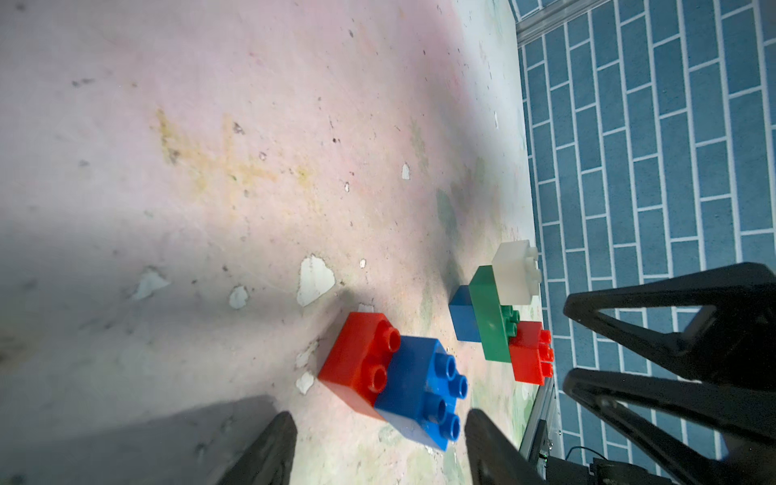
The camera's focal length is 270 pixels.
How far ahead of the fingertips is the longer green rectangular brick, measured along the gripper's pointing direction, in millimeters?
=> ~92 mm.
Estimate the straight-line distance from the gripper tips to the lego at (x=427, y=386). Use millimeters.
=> ~20 mm.
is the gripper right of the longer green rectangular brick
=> No.
